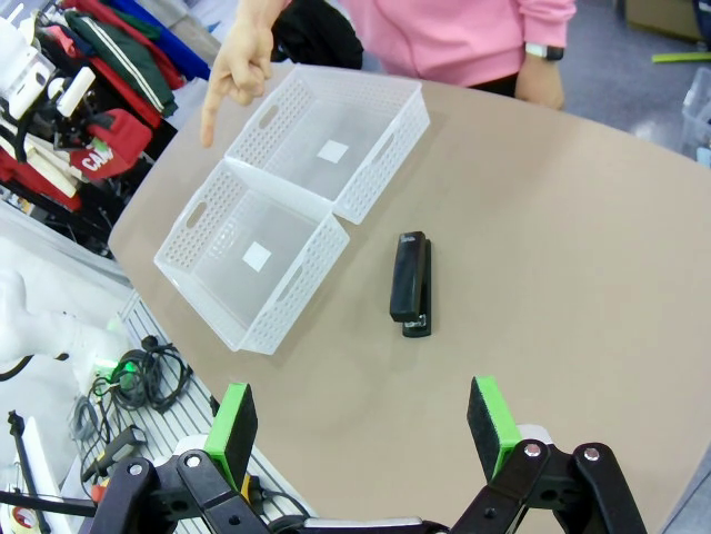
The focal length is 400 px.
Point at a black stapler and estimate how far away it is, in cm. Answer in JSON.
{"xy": [410, 283], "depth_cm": 42.1}
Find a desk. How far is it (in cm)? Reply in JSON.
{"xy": [578, 278], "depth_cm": 38.8}
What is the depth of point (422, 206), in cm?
51.5
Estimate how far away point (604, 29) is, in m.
1.526
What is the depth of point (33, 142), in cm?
130.6
